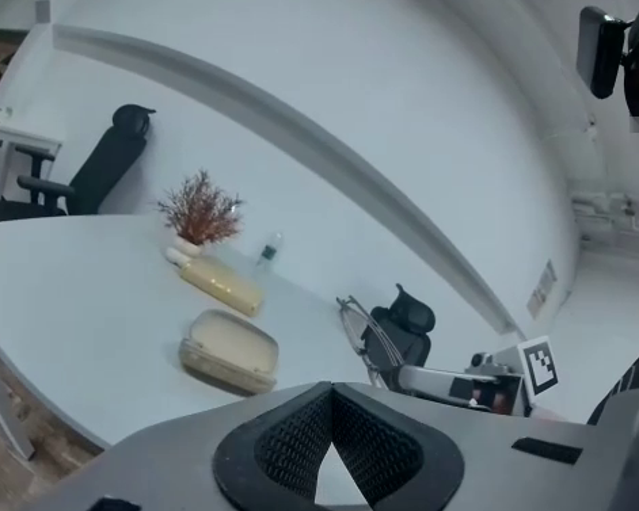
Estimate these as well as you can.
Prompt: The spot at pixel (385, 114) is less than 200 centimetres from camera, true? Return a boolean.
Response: True

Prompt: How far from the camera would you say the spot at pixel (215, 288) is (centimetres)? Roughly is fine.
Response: 49 centimetres

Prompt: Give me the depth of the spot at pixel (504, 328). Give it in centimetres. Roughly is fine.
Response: 155 centimetres

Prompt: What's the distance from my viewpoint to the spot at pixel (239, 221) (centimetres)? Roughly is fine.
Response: 102 centimetres

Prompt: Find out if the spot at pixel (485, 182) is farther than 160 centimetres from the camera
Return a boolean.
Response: False

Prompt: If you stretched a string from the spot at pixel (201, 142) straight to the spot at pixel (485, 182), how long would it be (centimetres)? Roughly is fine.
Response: 165 centimetres

